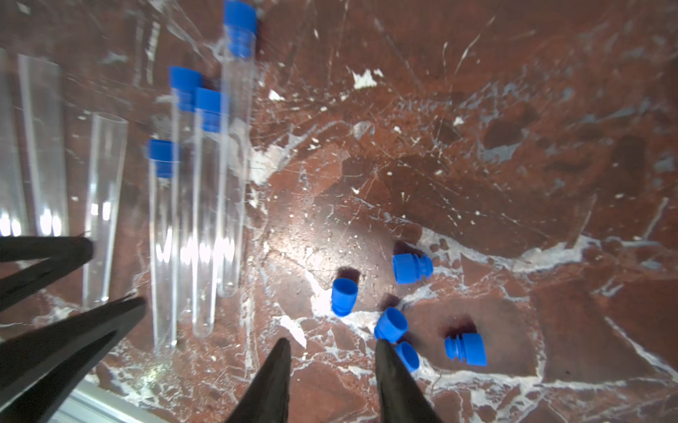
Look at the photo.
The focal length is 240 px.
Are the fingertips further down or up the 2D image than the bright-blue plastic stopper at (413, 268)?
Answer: down
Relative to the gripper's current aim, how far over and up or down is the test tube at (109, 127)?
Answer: 5.8 in left, 2.6 in up
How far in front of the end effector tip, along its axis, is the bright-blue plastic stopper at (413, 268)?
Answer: 1.6 in
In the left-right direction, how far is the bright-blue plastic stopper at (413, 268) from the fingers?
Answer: 1.7 in right
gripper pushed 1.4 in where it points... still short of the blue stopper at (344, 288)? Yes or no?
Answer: yes
